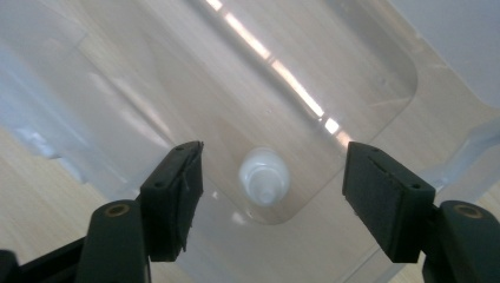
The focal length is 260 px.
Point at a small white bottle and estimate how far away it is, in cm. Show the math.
Location: (264, 173)
Edge pixels: (249, 153), (279, 200)
Size in the image = √((279 - 249)² + (200 - 153)²) = 56 px
True size ≈ 4.5 cm
Distance from the camera = focal length · true size / size in the image = 260 · 4.5 / 56 = 20.9 cm
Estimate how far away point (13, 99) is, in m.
0.196
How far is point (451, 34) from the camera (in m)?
0.199
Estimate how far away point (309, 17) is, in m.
0.196
